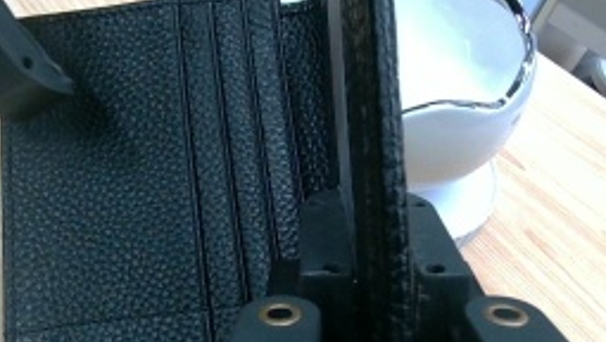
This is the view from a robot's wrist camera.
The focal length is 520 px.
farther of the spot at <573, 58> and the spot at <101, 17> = spot at <573, 58>
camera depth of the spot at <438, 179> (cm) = 23
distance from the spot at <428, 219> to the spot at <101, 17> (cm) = 12
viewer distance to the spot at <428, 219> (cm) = 10
